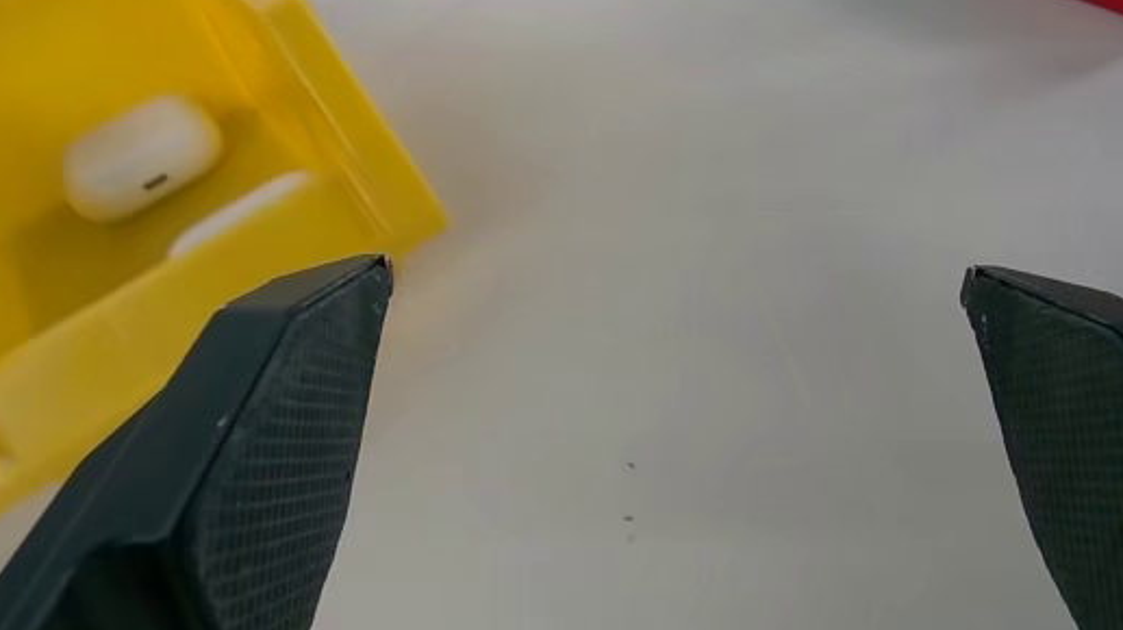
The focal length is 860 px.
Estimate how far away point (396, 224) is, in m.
0.237
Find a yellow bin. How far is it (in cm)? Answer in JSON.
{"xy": [335, 129], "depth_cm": 22.8}
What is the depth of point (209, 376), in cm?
6.7
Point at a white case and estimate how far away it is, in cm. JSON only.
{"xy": [142, 155], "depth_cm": 28.7}
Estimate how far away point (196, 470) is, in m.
0.059
